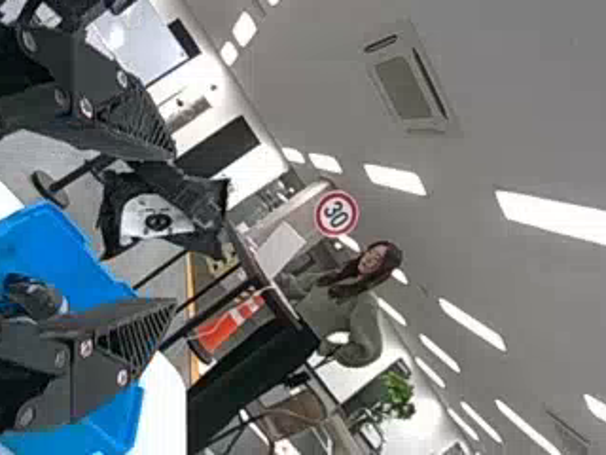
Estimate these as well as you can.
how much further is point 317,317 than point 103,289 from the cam 6.0 feet.
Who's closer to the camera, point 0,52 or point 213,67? Point 0,52.
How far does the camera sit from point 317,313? 7.8 feet.
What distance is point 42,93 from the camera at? 0.4 feet.
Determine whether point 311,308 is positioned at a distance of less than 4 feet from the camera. No.
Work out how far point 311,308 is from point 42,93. 7.7 feet.
